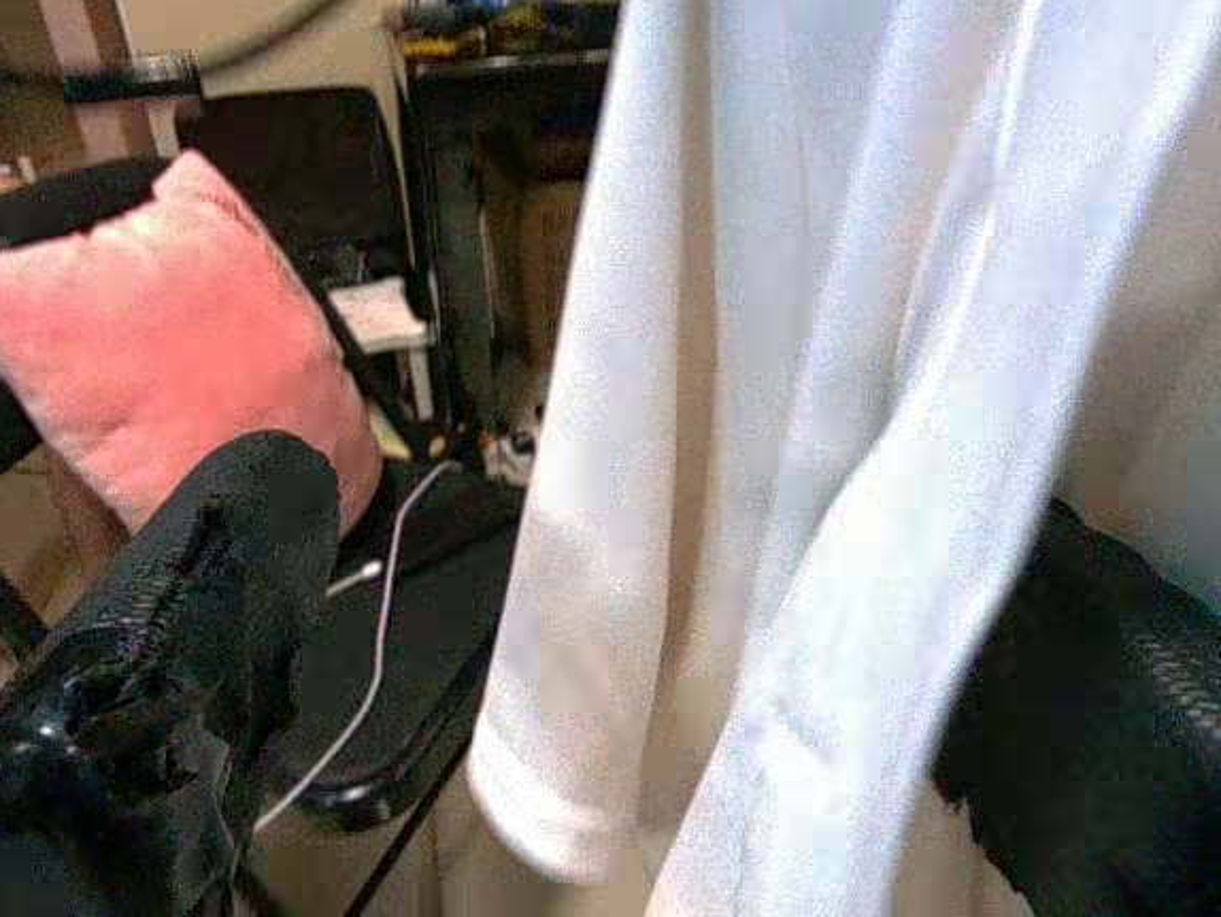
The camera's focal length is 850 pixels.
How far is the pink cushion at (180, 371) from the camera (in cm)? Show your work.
Real span ~ 24.9 cm
Opposite edges: (63, 452), (303, 288)
Apparent span = sqrt((303 - 63)**2 + (452 - 288)**2) = 291 px
Distance = focal length * real span / apparent span = 850 * 24.9 / 291 = 72.7 cm
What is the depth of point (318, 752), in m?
0.680
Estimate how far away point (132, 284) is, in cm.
67.4
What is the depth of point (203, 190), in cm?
78.3
